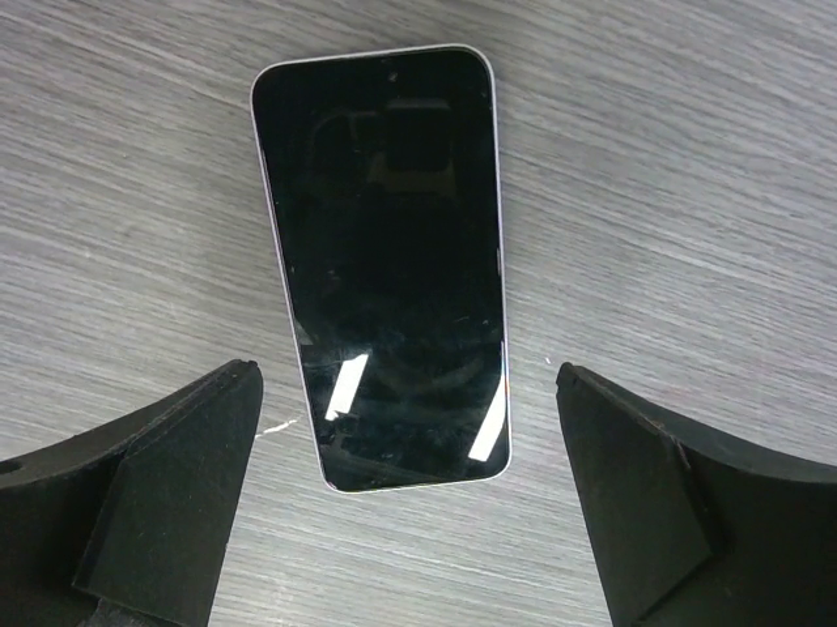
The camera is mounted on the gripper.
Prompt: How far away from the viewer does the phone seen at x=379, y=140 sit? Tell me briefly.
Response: The phone seen at x=379, y=140 has a depth from the camera of 16.8cm.

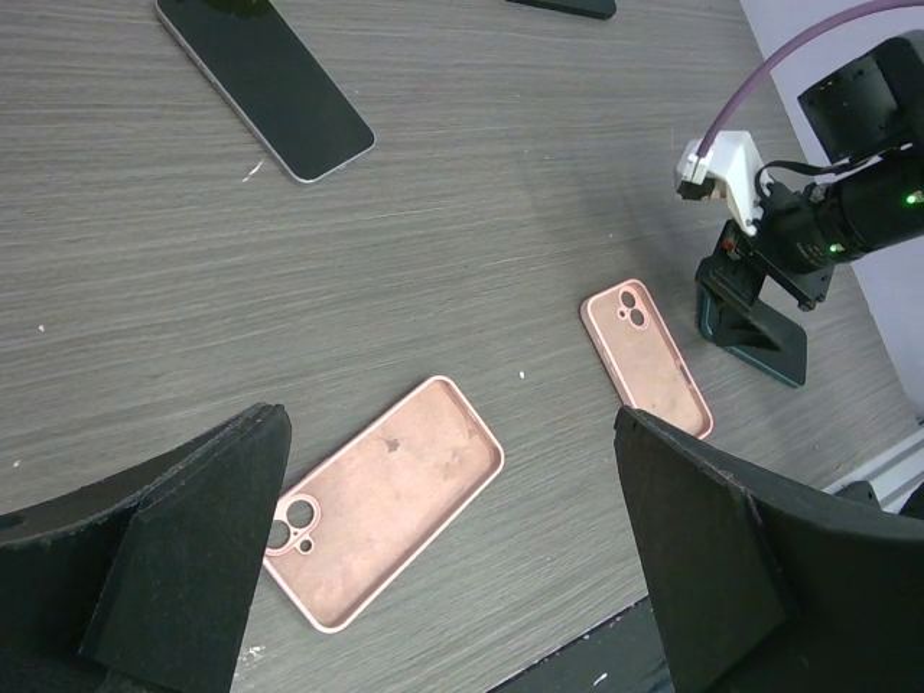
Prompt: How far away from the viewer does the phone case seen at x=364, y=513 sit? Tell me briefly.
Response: The phone case seen at x=364, y=513 has a depth from the camera of 35.4cm.

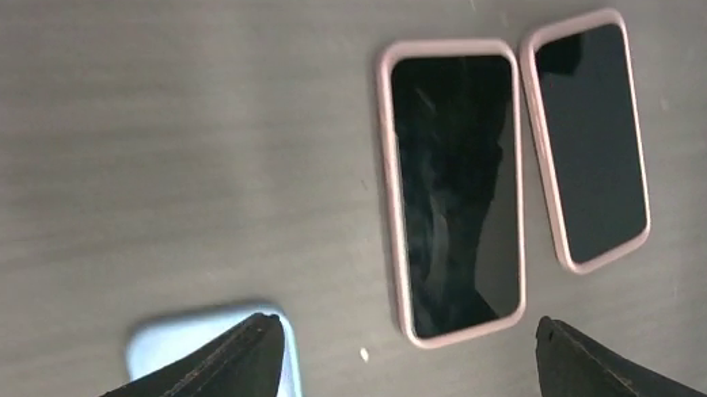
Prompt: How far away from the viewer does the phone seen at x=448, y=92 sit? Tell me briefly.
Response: The phone seen at x=448, y=92 has a depth from the camera of 28.1cm.

